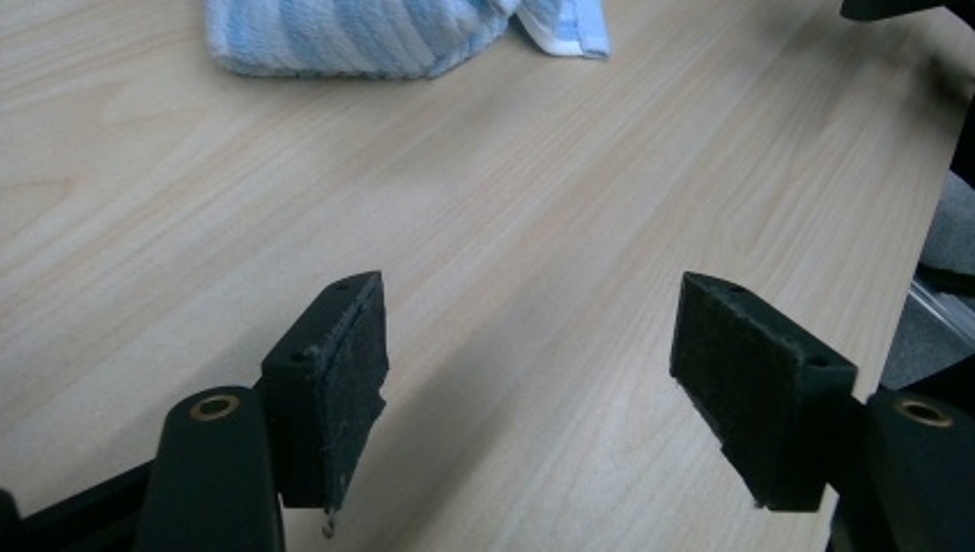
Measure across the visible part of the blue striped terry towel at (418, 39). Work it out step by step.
Real span ~ 15.7 cm
Endpoints: (208, 39), (605, 39)
Span in the image = 605 - 208 = 397 px
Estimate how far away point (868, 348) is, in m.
0.195
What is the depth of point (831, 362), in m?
0.068
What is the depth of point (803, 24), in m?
0.286
